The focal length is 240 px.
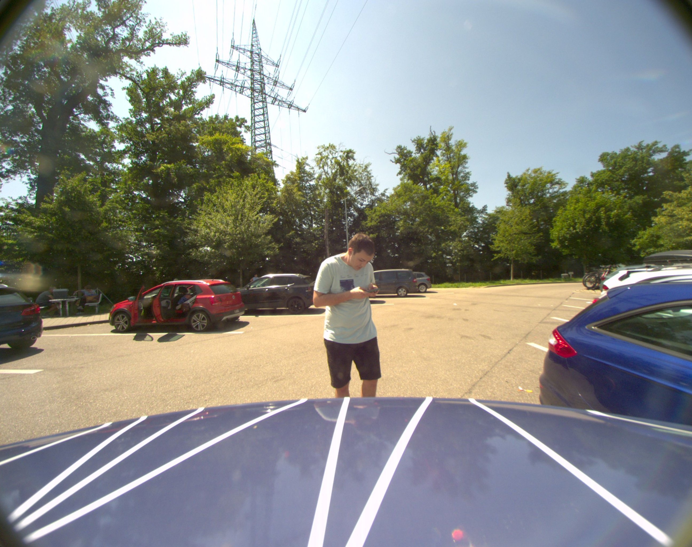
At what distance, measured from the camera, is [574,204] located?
2628cm

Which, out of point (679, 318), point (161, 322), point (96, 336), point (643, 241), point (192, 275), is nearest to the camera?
point (679, 318)

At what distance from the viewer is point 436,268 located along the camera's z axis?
3089 cm

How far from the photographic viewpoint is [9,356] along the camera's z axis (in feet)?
18.6

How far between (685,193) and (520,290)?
9460 millimetres

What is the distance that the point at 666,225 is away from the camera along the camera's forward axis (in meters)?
15.2

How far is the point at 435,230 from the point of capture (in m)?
26.4

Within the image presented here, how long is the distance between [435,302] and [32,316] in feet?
45.0

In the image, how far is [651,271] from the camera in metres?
7.57

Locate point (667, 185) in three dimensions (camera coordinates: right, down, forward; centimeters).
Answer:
(5751, -1623, 4368)

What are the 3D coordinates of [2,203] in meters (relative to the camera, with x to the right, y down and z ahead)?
(-25.21, -5.31, 17.77)

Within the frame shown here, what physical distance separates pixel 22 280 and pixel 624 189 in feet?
306

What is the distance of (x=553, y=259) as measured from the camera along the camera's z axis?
35818 millimetres

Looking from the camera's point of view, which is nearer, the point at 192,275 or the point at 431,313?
the point at 431,313

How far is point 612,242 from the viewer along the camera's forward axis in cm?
2421

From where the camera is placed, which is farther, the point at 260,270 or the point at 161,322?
the point at 260,270

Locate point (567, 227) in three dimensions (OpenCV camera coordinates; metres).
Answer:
(22.75, -5.03, 25.13)

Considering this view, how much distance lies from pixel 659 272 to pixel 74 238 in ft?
76.0

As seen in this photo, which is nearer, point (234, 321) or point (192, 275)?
point (234, 321)

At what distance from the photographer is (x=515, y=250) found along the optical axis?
27280 millimetres

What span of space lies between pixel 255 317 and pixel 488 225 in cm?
3743

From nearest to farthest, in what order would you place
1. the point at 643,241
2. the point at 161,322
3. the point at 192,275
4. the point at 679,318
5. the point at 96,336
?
1. the point at 679,318
2. the point at 161,322
3. the point at 96,336
4. the point at 192,275
5. the point at 643,241

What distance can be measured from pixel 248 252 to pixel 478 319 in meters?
14.1
